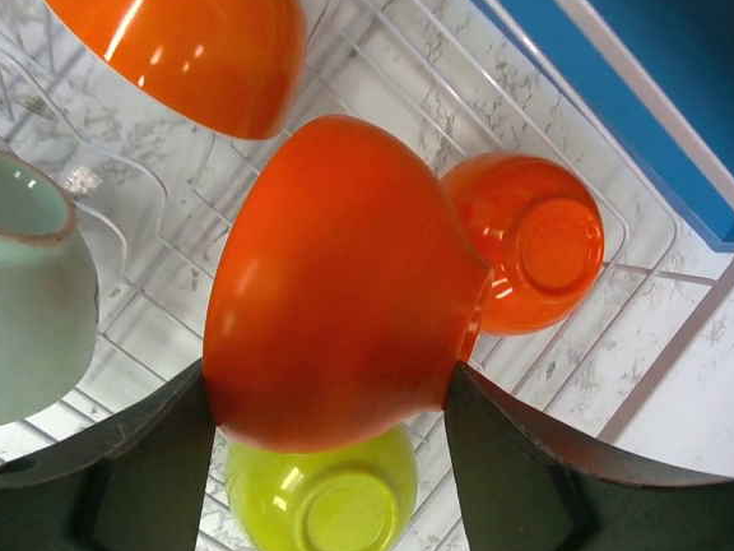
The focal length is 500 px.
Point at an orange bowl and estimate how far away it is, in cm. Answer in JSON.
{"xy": [530, 217], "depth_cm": 24.3}
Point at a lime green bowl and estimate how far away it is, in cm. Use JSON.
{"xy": [323, 515], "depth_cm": 23.7}
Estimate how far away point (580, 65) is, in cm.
31.7
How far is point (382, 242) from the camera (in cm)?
12.5
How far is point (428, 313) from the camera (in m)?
0.129
